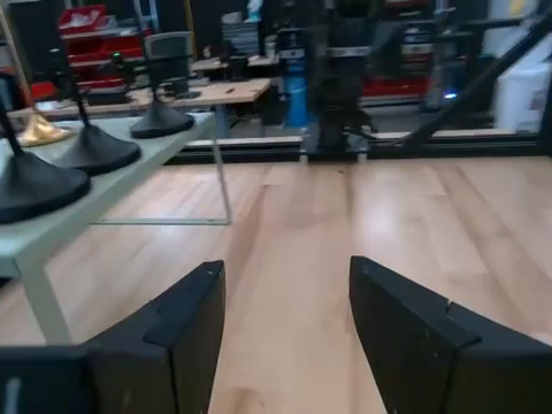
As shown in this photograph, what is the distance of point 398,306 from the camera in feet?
0.255

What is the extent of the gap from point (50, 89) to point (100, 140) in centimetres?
273.6

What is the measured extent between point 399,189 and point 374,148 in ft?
0.471

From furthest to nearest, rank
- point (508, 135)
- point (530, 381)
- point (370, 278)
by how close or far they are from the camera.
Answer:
point (508, 135) > point (370, 278) > point (530, 381)

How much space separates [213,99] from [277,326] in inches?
68.99

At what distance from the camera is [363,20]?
0.422 metres

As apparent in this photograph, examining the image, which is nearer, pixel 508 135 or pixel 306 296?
pixel 306 296

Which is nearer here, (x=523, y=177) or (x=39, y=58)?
(x=523, y=177)

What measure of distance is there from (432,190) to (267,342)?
368 mm

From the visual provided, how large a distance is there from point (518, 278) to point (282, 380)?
24.7 centimetres

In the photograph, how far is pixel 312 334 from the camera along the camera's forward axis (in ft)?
1.026

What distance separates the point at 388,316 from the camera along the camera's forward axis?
83mm

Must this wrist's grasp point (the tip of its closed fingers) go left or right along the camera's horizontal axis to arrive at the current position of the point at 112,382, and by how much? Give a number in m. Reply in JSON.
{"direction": "left", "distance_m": 0.022}

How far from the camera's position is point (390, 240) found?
0.438m

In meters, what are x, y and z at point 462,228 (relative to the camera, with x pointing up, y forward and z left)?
(-0.025, 0.451, -0.220)

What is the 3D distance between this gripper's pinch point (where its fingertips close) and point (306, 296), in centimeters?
25.8

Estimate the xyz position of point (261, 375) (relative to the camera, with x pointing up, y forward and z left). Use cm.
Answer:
(-12.7, 27.7, 1.1)

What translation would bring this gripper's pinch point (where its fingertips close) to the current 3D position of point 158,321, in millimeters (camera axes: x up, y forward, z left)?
(-1, -44, 25)

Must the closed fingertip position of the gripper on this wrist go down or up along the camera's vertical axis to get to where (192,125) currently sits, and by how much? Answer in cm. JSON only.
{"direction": "up", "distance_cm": 10.2}

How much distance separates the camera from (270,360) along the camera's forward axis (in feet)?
0.950

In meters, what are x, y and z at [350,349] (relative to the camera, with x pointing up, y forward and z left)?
(-0.112, 0.296, -0.058)

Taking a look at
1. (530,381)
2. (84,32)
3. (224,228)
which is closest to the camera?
(530,381)

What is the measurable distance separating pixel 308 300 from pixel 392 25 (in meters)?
0.300

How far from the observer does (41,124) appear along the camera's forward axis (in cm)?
38.7

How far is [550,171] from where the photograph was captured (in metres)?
0.585

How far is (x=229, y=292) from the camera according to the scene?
36.9 centimetres

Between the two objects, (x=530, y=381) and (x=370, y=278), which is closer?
(x=530, y=381)
